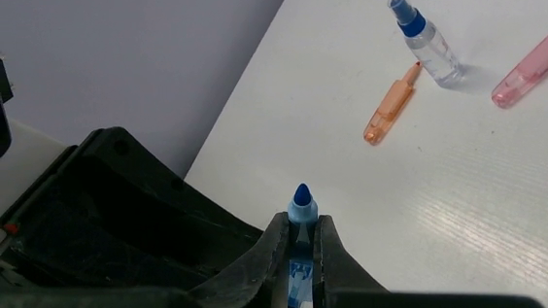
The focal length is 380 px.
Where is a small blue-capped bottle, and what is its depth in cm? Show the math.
Pixel: (426, 42)
Edge pixels: (410, 49), (436, 29)
Span in pixels = √((436 - 410)² + (49 - 29)²) = 33 px
True span ≈ 3.0 cm
Depth = focal length · true span / span in pixels = 380 · 3.0 / 33 = 34.5 cm
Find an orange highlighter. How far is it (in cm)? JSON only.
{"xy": [398, 95], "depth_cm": 45.3}
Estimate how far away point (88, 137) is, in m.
0.184
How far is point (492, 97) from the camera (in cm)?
38.1
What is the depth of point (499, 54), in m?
0.402
